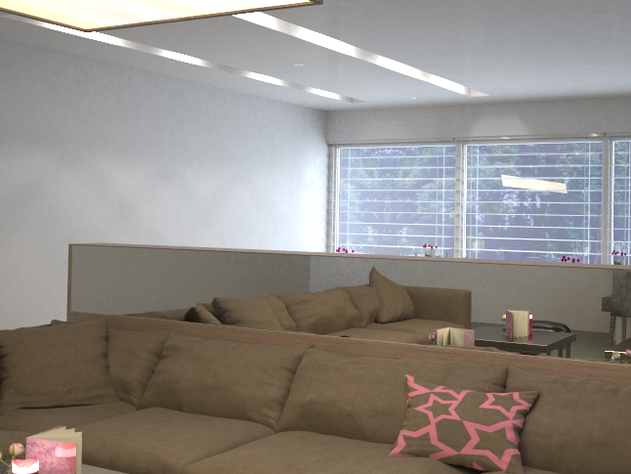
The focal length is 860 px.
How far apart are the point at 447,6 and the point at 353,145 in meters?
5.61

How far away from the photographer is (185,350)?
3.51 metres

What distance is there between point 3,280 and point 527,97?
18.4 feet

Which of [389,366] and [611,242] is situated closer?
[389,366]

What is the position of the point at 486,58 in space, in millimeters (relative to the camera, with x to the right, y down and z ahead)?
(1427, -1489, 7064)

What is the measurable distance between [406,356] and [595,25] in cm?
349

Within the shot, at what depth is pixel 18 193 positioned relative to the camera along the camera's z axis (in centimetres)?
711

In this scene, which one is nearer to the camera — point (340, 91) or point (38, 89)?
point (38, 89)

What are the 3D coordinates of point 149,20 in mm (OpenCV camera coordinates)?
(-635, -833, 3321)

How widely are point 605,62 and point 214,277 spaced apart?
4672 mm

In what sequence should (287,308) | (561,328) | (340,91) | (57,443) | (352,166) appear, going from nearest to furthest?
1. (57,443)
2. (561,328)
3. (287,308)
4. (340,91)
5. (352,166)

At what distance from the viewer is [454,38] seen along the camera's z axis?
20.7 ft

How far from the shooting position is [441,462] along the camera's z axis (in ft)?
8.94

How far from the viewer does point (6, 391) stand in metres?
3.45

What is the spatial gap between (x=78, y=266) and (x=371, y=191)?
22.8 feet

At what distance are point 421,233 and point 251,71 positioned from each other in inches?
135

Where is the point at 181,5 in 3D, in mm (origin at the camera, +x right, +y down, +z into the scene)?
(-477, -824, 3069)

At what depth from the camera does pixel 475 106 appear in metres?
9.95

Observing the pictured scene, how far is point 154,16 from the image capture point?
3252 mm

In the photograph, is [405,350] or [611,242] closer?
[405,350]

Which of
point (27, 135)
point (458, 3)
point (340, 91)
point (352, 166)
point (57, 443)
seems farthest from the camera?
point (352, 166)

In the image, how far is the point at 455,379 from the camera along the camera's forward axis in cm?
290

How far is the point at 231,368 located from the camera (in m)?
3.33
